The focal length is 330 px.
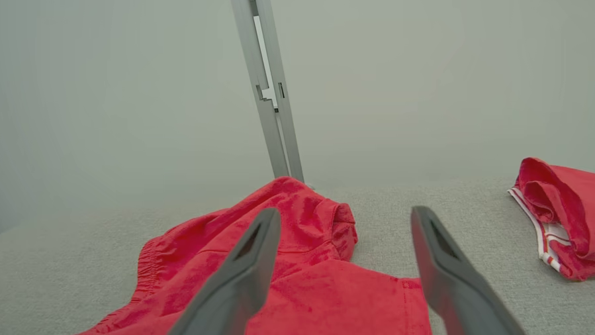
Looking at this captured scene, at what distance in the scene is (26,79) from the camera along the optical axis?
2.937 feet

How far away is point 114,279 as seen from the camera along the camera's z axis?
1.229ft

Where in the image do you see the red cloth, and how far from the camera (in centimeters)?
(320, 324), 24.3 centimeters

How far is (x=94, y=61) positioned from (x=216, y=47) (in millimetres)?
311

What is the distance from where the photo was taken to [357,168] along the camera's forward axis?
0.818 meters

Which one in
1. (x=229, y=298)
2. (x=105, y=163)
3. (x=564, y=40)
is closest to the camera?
(x=229, y=298)

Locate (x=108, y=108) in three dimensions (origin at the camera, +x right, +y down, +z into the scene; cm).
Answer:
(-47.6, -14.8, 88.4)

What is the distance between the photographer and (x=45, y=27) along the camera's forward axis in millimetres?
833

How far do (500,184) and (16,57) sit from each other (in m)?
1.118

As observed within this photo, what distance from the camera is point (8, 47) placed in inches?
34.24

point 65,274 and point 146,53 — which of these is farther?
point 146,53

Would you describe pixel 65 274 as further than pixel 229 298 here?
Yes

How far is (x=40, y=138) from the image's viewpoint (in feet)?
3.138

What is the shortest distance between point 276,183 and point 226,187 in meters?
0.570

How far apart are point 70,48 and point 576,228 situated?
1038 mm

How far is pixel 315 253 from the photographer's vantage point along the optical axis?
11.62 inches

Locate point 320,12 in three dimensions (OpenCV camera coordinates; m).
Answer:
(0.049, -0.324, 0.706)

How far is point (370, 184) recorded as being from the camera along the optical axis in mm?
822
